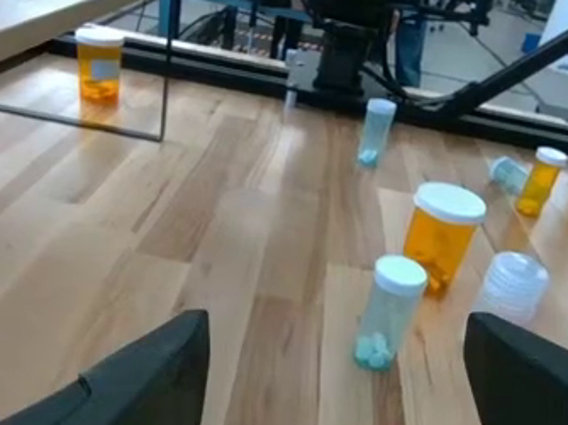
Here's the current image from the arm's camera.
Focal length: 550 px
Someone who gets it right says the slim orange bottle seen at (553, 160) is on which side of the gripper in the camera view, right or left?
Right.
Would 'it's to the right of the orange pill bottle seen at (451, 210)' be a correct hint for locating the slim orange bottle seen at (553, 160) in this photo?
Yes.
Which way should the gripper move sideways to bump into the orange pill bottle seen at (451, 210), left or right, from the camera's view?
Right.
